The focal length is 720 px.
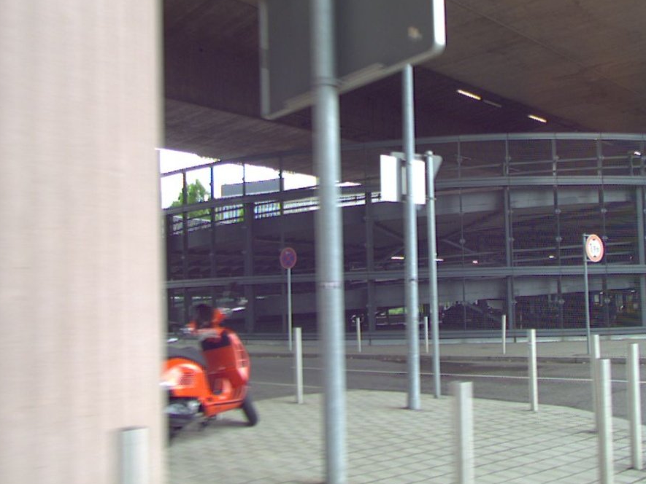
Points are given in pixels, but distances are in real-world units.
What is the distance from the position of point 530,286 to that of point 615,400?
12692 millimetres

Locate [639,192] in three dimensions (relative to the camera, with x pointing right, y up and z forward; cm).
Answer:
(959, 145, 2266)

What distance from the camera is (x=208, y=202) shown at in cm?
2474

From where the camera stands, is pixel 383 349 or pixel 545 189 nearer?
pixel 383 349

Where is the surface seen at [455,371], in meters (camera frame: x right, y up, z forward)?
(2.55, -2.40, 14.02)

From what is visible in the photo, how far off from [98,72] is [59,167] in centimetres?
53

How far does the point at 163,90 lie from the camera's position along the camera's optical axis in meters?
4.54

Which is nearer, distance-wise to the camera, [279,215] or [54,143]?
[54,143]

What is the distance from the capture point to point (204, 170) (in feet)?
81.7

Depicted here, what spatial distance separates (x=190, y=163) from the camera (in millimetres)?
25308

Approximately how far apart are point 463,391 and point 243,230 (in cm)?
1444

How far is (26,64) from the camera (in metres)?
3.38

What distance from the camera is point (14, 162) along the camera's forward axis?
3.31 meters

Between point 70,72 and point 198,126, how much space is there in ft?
93.4

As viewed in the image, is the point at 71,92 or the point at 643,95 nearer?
the point at 71,92

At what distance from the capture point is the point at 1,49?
333 cm

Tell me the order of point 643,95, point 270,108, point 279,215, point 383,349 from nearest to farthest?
point 270,108
point 383,349
point 279,215
point 643,95

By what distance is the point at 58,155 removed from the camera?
343 centimetres

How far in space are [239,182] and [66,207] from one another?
2069 cm

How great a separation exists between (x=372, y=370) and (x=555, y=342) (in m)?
7.57

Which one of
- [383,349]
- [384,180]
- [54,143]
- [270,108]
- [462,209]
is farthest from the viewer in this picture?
[462,209]

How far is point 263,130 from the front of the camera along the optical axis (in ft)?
107

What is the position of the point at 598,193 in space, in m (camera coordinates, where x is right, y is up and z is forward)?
(8.34, 1.39, 22.48)
